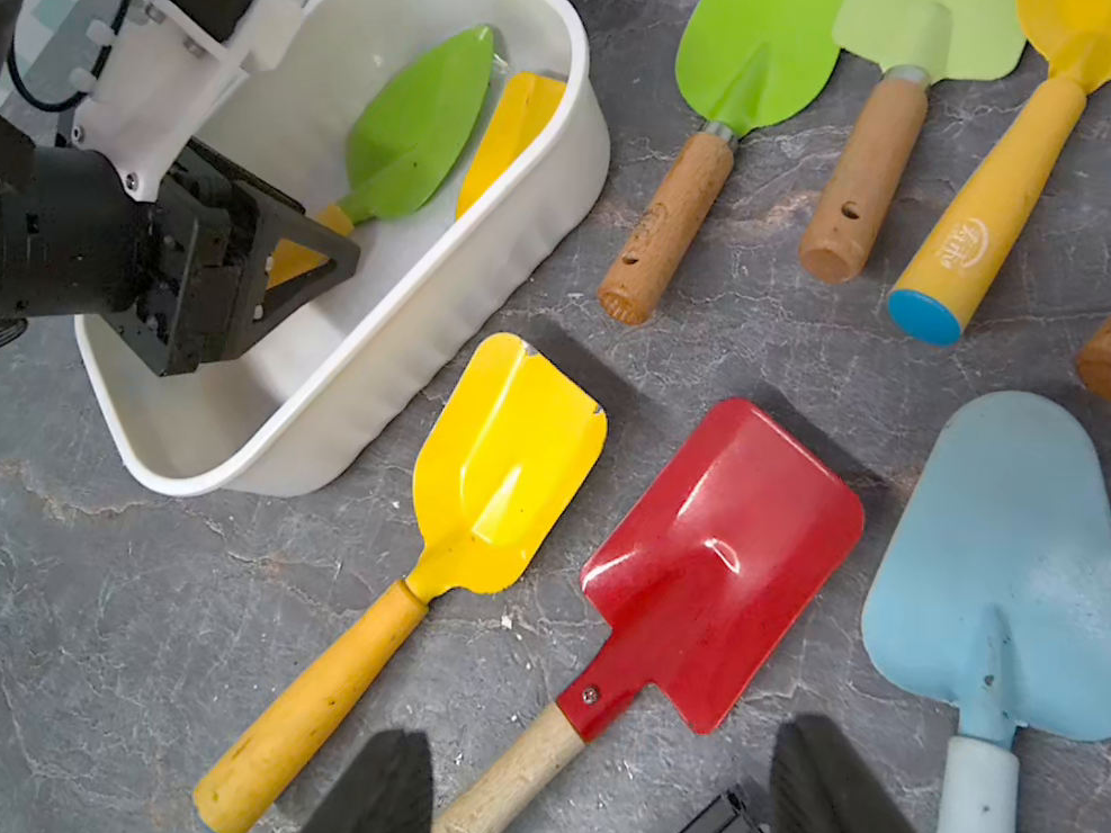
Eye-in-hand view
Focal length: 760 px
1. Tapping the bright green blade at (754, 55) on its right side as the camera sees it: will that move the bright green blade at (754, 55) away from the yellow shovel blade at (521, 430)?
1: no 2: yes
1
2. To drag the yellow shovel blade at (521, 430) away from the bright green blade at (754, 55), should I pull it leftward in the picture?
1: no 2: yes
2
3. Scanning this photo from bottom to top, which of the yellow shovel blade at (521, 430) or the bright green blade at (754, 55) do you reach last?
1: the yellow shovel blade 2: the bright green blade
2
